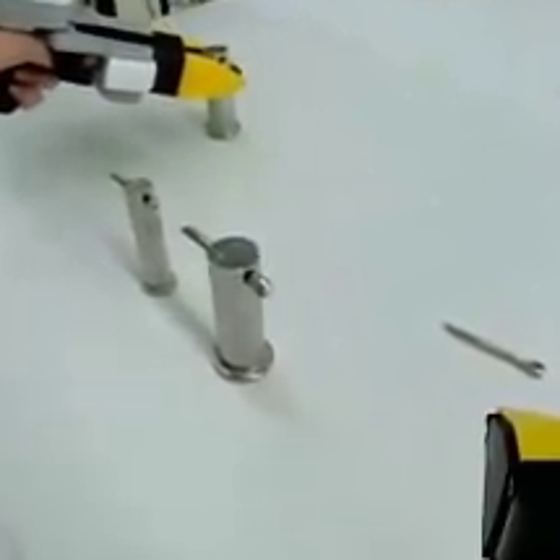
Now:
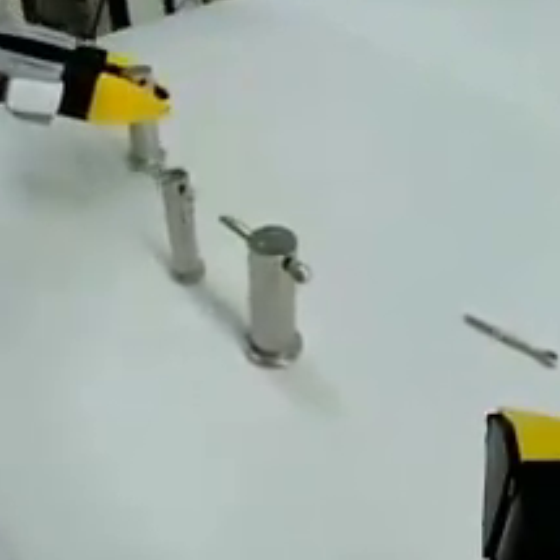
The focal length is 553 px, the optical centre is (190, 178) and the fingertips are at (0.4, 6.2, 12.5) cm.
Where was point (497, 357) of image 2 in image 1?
[479, 367]
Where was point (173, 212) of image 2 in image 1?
[139, 222]
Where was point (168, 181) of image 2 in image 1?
[132, 190]
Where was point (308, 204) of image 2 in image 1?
[286, 210]
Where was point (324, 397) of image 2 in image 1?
[299, 409]
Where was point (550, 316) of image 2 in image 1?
[539, 319]
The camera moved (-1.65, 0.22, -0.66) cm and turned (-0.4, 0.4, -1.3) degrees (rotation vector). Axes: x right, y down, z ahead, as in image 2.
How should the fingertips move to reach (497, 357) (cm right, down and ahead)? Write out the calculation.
Same point in image 1: (479, 367)
Lens distortion: too large to triangulate
Depth by eye ≈ 21.5 cm
Right of the camera ≈ 14.0 cm
Down from the camera ≈ 8.2 cm
Offset = (right, down, depth) - fingertips = (14.0, 8.2, 21.5) - (0.4, 6.2, 12.5) = (13.6, 2.0, 9.0) cm
If I closed now, would that point be between the fingertips? no
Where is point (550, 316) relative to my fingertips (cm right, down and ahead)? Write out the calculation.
Same point in image 1: (539, 319)
Lens distortion: too large to triangulate
Depth by eye ≈ 22.7 cm
Right of the camera ≈ 17.9 cm
Down from the camera ≈ 6.9 cm
Offset = (right, down, depth) - fingertips = (17.9, 6.9, 22.7) - (0.4, 6.2, 12.5) = (17.5, 0.7, 10.2) cm
If I closed now, would that point be between the fingertips? no
